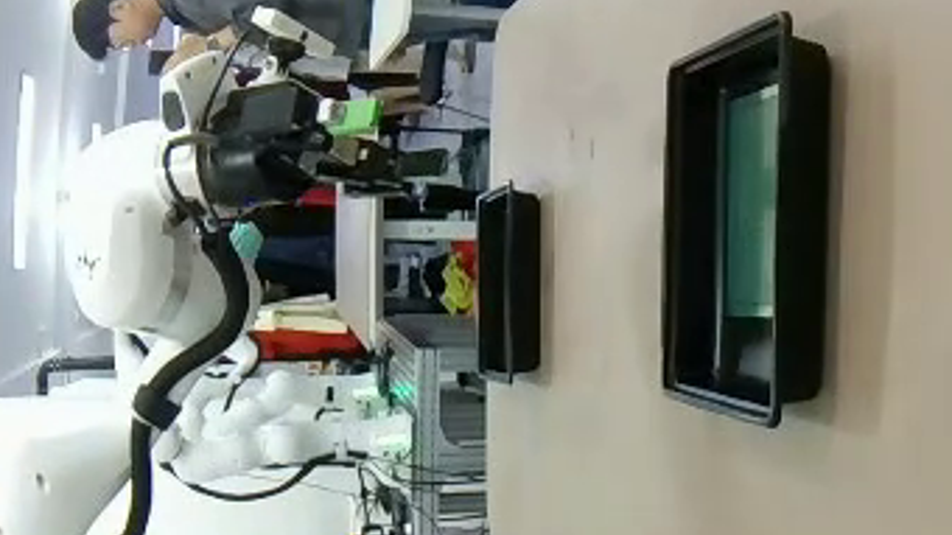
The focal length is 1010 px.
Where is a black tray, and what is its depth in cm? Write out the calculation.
Pixel: (749, 180)
Endpoints: (741, 415), (750, 26)
Size in the image = √((750 - 741)² + (415 - 26)²) = 389 px
Real size ≈ 19.2 cm
Distance = focal length × real size / size in the image = 1010 × 19.2 / 389 = 49.9 cm
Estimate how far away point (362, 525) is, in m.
3.048
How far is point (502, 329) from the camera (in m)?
0.955
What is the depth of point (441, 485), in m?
2.718
